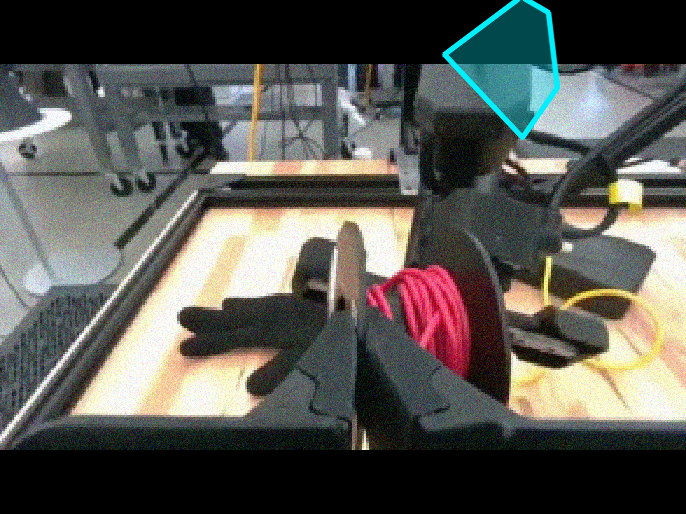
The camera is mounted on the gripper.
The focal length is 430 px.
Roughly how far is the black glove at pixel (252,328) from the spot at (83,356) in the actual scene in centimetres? Around 14.8 cm
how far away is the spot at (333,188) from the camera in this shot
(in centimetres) Around 62.8 cm
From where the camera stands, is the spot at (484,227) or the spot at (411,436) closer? The spot at (411,436)
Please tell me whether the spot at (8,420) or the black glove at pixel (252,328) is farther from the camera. The spot at (8,420)
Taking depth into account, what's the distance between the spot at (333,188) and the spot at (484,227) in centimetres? Around 43.2 cm
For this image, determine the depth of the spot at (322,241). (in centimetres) Around 25.5 cm
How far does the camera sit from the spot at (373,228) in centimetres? Around 55.4 cm
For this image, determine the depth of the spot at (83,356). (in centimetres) Around 35.5 cm
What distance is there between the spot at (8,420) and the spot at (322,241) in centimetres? Around 54.3 cm
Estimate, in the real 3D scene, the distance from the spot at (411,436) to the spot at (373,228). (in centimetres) Around 49.6 cm
